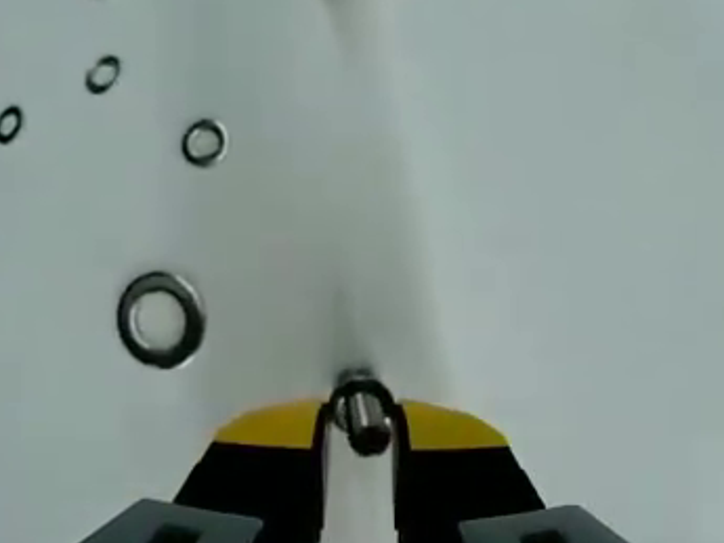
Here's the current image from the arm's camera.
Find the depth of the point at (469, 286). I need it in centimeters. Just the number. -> 16.1
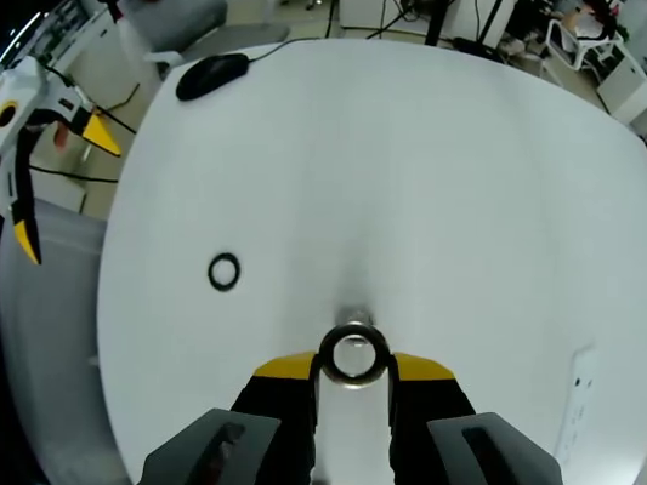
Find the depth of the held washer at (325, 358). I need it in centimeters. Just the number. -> 11.9
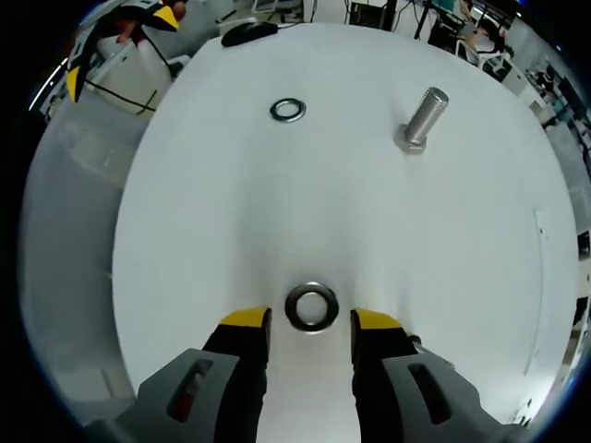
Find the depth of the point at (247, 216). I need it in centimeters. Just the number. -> 13.9
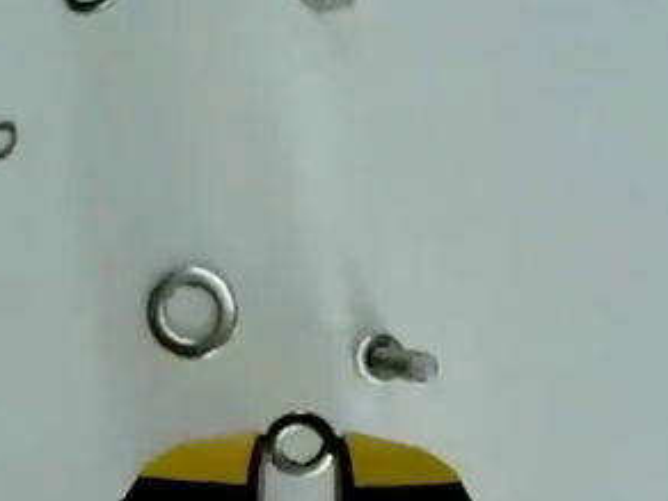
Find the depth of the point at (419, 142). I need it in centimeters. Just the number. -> 20.9
